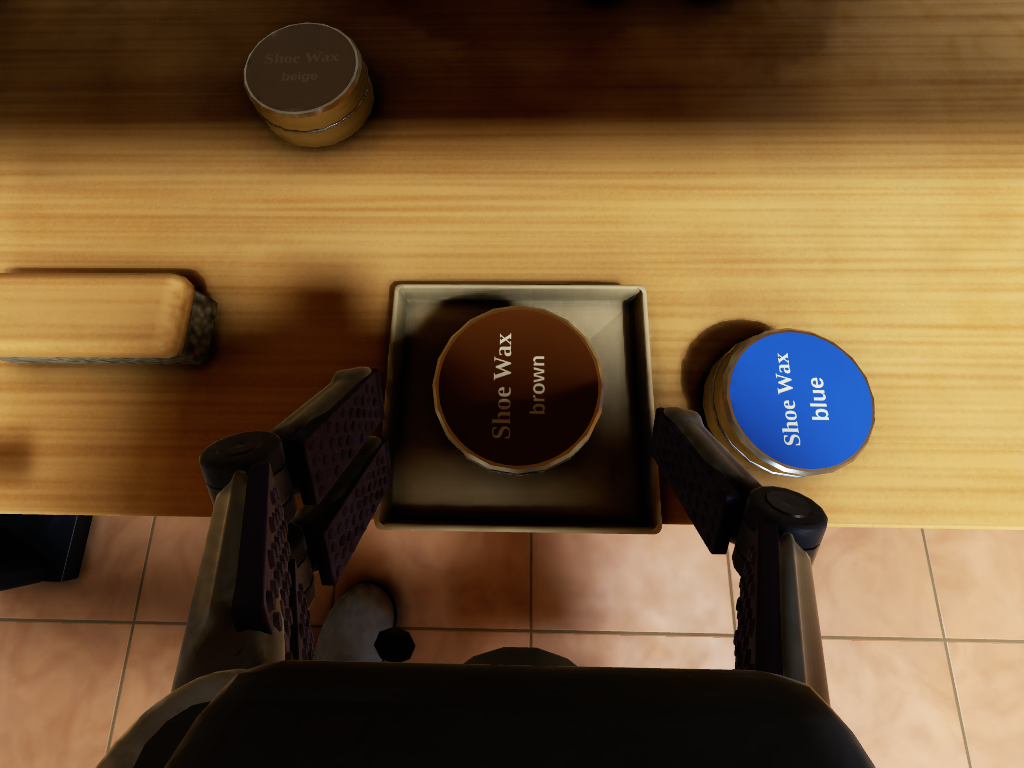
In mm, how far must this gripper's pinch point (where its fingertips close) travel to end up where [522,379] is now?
42

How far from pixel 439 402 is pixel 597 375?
0.217ft

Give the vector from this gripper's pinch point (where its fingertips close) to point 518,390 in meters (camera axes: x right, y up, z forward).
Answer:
(0.000, 0.017, 0.035)

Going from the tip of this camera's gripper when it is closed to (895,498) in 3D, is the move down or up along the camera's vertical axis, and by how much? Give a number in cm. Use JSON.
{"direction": "down", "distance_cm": 3.8}

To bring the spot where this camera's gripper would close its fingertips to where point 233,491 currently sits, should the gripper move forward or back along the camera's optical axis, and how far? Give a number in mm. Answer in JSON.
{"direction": "back", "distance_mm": 58}

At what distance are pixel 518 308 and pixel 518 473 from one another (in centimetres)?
7.0

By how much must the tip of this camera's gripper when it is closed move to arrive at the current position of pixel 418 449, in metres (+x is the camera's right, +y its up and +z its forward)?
(-0.051, -0.015, 0.079)

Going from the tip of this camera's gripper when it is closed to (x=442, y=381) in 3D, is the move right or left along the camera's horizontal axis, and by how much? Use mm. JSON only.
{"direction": "left", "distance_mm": 31}

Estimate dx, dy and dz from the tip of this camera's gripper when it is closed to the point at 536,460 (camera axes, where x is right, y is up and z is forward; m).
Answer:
(0.007, -0.011, 0.028)

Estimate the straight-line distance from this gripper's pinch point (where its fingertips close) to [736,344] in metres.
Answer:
0.144

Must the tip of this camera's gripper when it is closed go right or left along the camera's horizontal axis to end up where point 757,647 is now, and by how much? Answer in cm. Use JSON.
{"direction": "right", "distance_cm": 3.4}

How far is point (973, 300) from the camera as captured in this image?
8.92 inches

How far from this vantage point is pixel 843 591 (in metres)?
0.602

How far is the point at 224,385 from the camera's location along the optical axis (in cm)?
22.3

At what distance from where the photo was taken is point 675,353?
22.3cm

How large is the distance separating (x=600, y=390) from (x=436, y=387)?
6.8cm

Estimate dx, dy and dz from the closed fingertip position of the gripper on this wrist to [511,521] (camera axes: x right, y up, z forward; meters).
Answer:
(-0.002, -0.049, 0.069)

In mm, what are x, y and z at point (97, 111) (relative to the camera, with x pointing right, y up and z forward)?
(-274, 180, 267)

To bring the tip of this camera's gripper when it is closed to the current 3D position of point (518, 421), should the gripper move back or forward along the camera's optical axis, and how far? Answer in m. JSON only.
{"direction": "forward", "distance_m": 0.032}

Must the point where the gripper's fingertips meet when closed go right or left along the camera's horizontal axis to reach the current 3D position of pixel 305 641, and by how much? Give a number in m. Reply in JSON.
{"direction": "left", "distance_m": 0.043}
